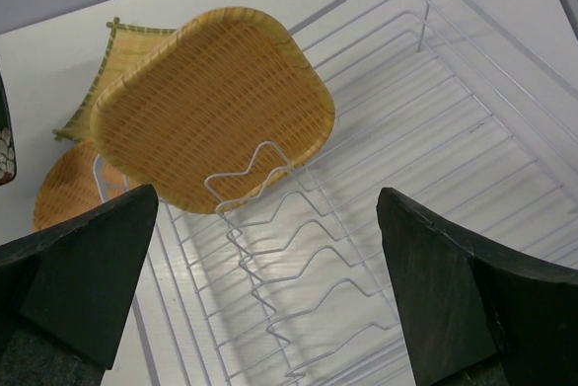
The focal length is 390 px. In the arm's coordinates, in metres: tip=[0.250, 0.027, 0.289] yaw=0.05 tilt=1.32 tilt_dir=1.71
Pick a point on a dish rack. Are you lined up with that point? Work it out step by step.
Dish rack: pixel (267, 291)
Where the gripper would land if it went straight down: (364, 274)
Error right in the image ≈ -0.103 m
Error up in the image ≈ -0.014 m
Image right, in the arm's axes = (cos(yaw), sin(yaw)) = (cos(0.05), sin(0.05)) = (0.999, 0.050)
Image up, in the arm's axes = (-sin(yaw), cos(yaw)) = (-0.050, 0.999)
Move = error right × image right + error up × image up = -0.103 × (0.999, 0.050) + (-0.014) × (-0.050, 0.999) = (-0.102, -0.019) m
Target = tip + move = (0.250, 0.027) + (-0.102, -0.019) = (0.148, 0.008) m
Length of the move = √((-0.102)² + (-0.019)²) = 0.104 m
Lined up (within 0.02 m)? 0.104 ≥ 0.02, so no
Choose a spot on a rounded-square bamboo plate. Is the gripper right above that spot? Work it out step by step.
Rounded-square bamboo plate: pixel (228, 85)
Where the gripper would land if it went straight down: (364, 274)
Error right in the image ≈ -0.084 m
Error up in the image ≈ 0.143 m
Image right, in the arm's axes = (cos(yaw), sin(yaw)) = (cos(0.05), sin(0.05)) = (0.999, 0.050)
Image up, in the arm's axes = (-sin(yaw), cos(yaw)) = (-0.050, 0.999)
Move = error right × image right + error up × image up = -0.084 × (0.999, 0.050) + 0.143 × (-0.050, 0.999) = (-0.091, 0.139) m
Target = tip + move = (0.250, 0.027) + (-0.091, 0.139) = (0.159, 0.166) m
Length of the move = √((-0.091)² + 0.139²) = 0.166 m
Lined up (within 0.02 m)? 0.166 ≥ 0.02, so no
